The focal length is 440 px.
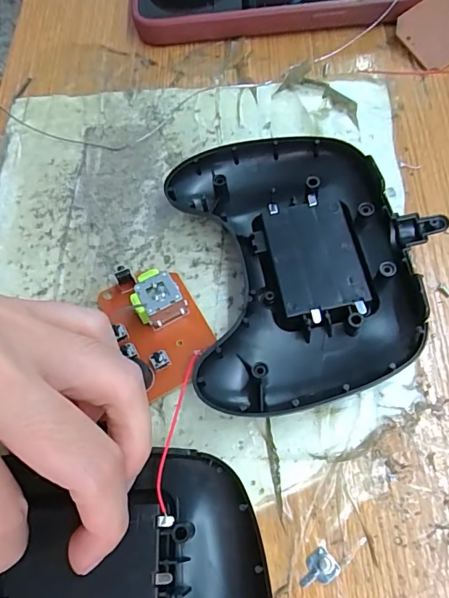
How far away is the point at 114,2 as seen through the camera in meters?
0.296

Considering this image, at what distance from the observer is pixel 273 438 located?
0.539 feet

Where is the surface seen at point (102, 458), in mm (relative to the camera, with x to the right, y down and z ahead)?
(-33, 43, 117)

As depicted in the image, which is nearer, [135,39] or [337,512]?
[337,512]

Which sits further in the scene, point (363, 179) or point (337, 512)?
point (363, 179)

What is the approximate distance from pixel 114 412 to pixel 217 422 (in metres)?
0.050

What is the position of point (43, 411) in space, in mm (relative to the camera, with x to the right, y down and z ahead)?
(-46, 29, 114)

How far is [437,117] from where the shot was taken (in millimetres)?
229

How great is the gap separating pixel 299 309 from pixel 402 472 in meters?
0.073

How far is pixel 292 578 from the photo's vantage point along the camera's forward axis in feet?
0.475

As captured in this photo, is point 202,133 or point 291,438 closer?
point 291,438

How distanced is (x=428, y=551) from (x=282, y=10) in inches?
10.70

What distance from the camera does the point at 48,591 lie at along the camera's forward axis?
0.141 meters

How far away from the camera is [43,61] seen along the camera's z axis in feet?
0.904

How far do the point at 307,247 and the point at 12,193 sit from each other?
0.498 ft

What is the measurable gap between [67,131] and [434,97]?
0.195 metres

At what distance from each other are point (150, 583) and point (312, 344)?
102 millimetres

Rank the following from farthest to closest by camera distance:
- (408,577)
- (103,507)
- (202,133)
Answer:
(202,133), (408,577), (103,507)

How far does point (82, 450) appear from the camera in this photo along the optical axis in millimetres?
115

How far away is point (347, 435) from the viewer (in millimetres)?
162

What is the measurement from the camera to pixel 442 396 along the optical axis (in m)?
0.167

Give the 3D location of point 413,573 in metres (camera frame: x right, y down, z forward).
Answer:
(0.065, 0.095, 0.141)

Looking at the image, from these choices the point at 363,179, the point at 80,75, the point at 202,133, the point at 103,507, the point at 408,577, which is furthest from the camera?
the point at 80,75
